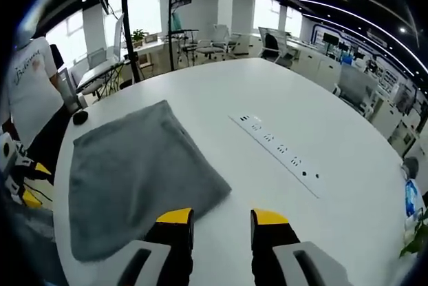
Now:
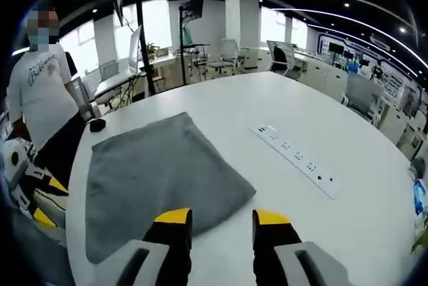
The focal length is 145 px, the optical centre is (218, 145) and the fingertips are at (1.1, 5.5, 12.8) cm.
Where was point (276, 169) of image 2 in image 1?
[257, 162]
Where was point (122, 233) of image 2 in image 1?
[103, 230]
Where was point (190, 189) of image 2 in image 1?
[165, 183]
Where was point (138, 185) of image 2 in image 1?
[116, 179]
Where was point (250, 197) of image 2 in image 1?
[225, 194]
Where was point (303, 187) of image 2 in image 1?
[286, 183]
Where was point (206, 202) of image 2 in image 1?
[180, 198]
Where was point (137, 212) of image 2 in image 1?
[115, 208]
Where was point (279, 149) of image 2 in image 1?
[261, 140]
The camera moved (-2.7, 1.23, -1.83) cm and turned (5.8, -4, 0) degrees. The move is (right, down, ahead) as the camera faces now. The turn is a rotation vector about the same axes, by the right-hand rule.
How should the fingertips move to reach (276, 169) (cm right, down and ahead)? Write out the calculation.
Same point in image 1: (257, 162)
Lens distortion: small
Without the rotation = (257, 162) rotated by (-5.8, 4, 0) degrees = (269, 178)
Shift in y = 178 - 169 = 9 px, too small to triangulate
Depth ≈ 28.8 cm
Right of the camera ≈ 12.4 cm
Down from the camera ≈ 5.0 cm
From the fingertips = (right, down, depth) - fingertips = (12.4, 5.0, 28.8) - (1.1, 5.5, 12.8) = (11.3, -0.5, 16.0) cm
Between the fingers? no
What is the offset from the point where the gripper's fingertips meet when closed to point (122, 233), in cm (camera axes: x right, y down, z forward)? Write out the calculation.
Same point in image 1: (103, 230)
Lens distortion: too large to triangulate
Depth ≈ 18.2 cm
Right of the camera ≈ -17.2 cm
Down from the camera ≈ 15.9 cm
From the fingertips = (right, down, depth) - fingertips = (-17.2, 15.9, 18.2) - (1.1, 5.5, 12.8) = (-18.3, 10.4, 5.4) cm
Between the fingers? no
